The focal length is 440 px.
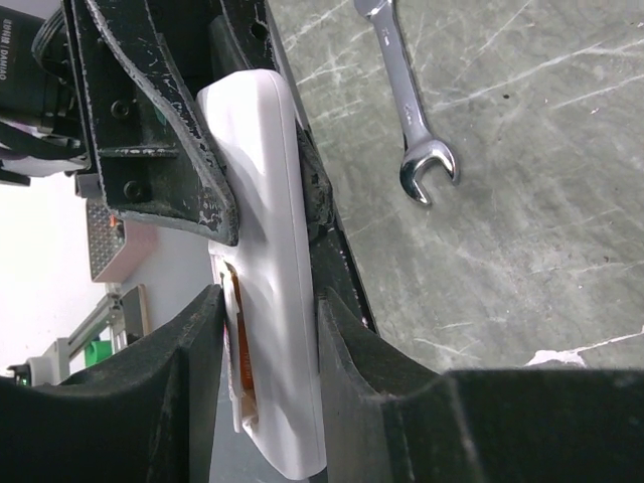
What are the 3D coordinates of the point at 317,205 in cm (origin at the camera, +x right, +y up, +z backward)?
(-0.2, 1.0, -12.6)

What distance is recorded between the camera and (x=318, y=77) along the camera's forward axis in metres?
0.45

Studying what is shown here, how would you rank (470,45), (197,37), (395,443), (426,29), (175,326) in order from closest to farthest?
(395,443) < (175,326) < (197,37) < (470,45) < (426,29)

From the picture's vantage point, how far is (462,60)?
13.24 inches

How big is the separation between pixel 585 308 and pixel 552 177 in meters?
0.08

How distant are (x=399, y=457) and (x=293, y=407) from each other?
0.300ft

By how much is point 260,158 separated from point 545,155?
0.779ft

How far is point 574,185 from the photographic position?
27.8 centimetres

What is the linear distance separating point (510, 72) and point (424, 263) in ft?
0.48

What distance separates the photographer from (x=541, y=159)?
292 mm

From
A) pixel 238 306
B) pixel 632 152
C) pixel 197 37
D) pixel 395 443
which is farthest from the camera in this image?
pixel 632 152

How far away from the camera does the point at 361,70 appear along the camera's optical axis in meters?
0.41

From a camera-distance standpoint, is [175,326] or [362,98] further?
[362,98]

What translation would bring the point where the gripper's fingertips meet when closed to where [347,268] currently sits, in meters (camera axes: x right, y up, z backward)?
(0.040, -0.006, -0.250)

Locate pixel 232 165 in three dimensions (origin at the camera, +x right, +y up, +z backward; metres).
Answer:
(-0.025, 0.022, -0.122)

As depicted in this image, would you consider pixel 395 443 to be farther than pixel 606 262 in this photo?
No

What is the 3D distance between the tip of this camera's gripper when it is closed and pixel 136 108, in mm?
86

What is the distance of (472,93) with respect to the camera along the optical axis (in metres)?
0.33

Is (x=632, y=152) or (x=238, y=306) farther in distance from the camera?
(x=632, y=152)

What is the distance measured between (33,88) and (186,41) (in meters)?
0.10

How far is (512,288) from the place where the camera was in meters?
0.30

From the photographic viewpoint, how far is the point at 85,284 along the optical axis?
36.19 inches

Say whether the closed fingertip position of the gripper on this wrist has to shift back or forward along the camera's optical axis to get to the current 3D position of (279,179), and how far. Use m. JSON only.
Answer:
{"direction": "back", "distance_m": 0.028}

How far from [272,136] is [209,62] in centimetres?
7.2

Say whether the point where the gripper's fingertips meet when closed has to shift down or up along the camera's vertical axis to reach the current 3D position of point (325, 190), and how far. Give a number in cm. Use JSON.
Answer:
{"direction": "up", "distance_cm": 3.2}

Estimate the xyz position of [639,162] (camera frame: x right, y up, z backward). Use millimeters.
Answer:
(177, 44, -256)

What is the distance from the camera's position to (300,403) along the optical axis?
13.7 centimetres
